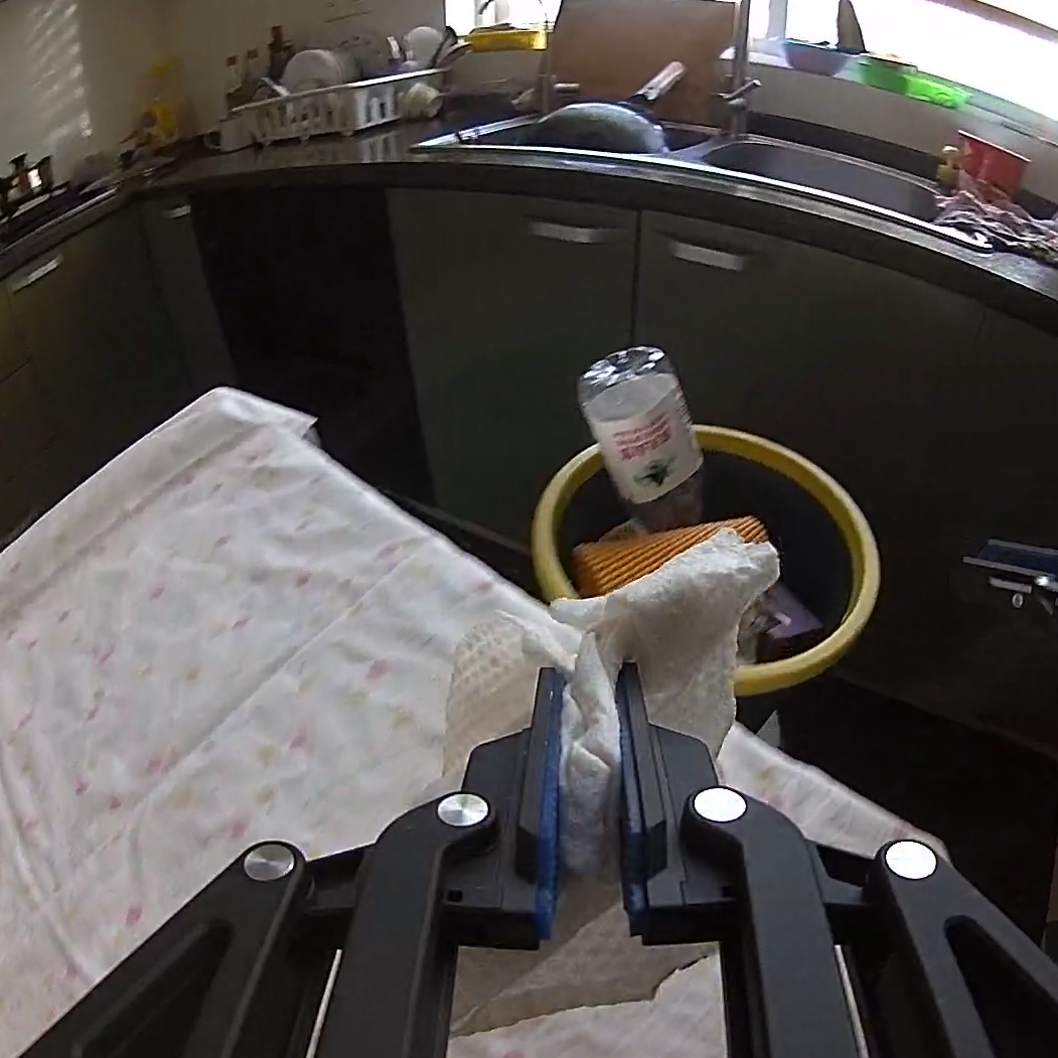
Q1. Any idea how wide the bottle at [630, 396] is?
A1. 6.5 cm

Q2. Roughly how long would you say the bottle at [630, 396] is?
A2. 13.3 cm

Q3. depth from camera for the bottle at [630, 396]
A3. 39.3 cm

